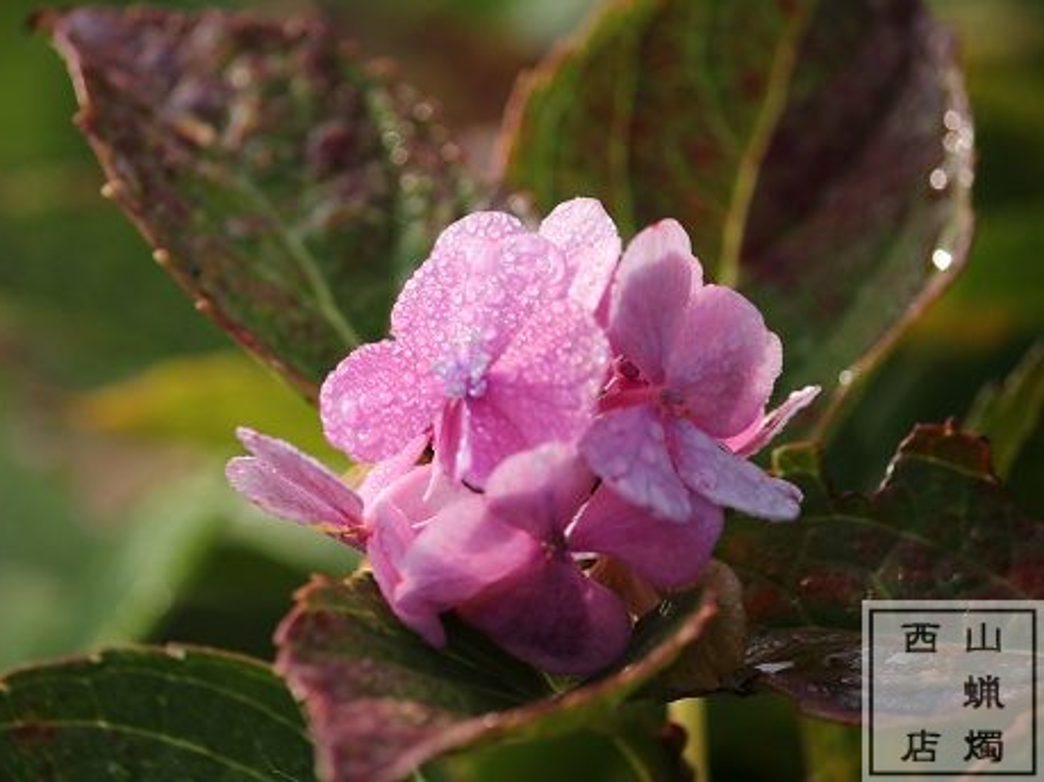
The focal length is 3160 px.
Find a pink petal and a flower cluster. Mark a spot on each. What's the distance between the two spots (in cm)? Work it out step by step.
Pink petal: pixel (476, 298), depth ~ 35.9 cm
Flower cluster: pixel (540, 430), depth ~ 34.9 cm
Gap in the image plane ~ 1.6 cm
Depth gap = 35.9 - 34.9 = 1.0 cm
Straight-line distance = sqrt(gap in the image plane**2 + depth gap**2) = sqrt(1.6**2 + 1.0**2) = 1.9 cm
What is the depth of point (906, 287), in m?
0.42
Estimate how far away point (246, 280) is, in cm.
42.1
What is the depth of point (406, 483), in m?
0.36
